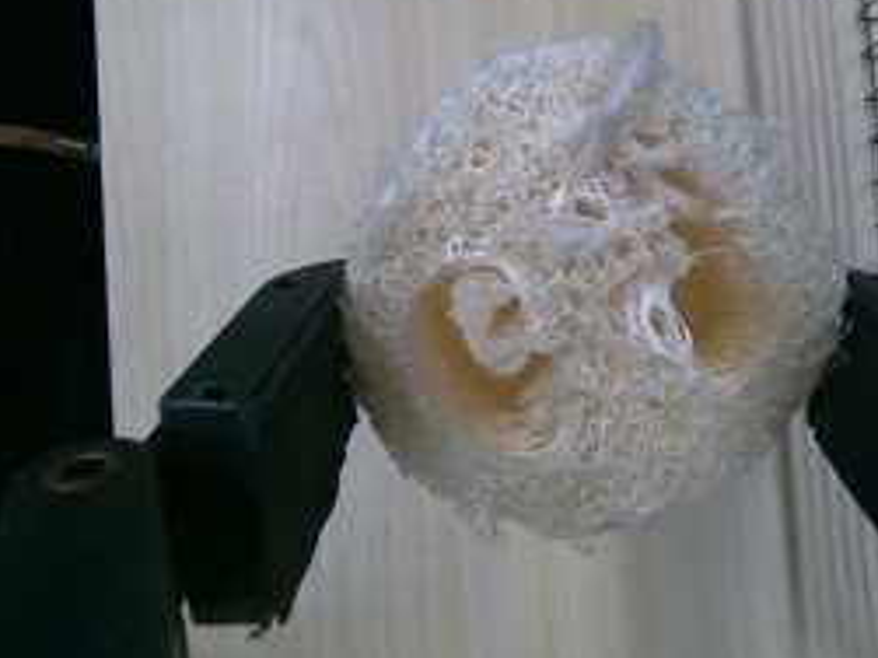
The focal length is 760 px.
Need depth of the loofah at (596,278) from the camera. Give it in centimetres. 7.5cm.
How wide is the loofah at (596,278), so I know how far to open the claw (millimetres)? It measures about 48mm.
